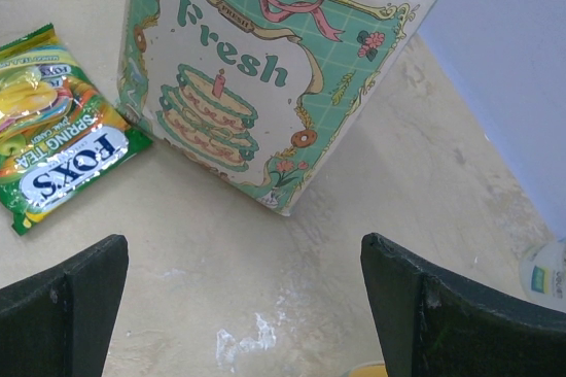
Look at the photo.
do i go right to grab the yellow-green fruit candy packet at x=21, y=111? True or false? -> false
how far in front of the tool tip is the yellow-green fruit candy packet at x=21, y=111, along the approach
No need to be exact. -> around 19 cm
